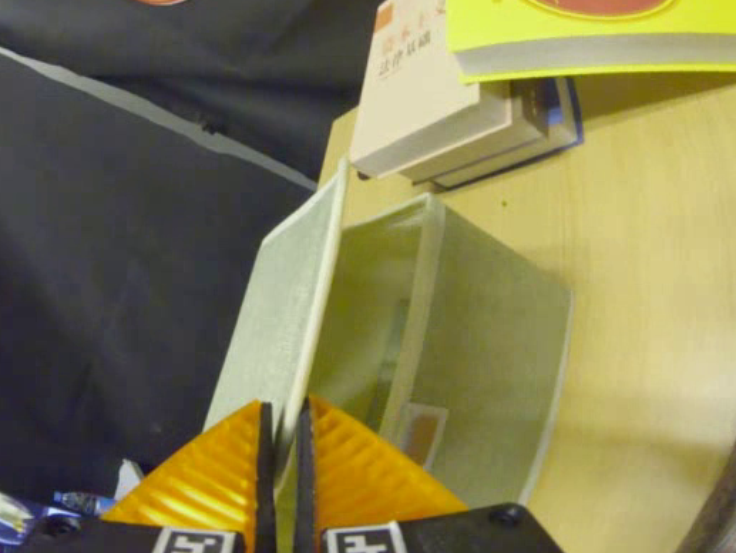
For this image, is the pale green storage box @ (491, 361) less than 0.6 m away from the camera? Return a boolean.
true

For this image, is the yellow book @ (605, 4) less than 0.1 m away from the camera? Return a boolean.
false

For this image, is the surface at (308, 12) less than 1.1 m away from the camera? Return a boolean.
true

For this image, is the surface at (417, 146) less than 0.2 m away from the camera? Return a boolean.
false

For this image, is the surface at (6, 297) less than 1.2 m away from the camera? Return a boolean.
true

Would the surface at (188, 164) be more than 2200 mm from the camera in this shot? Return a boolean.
false

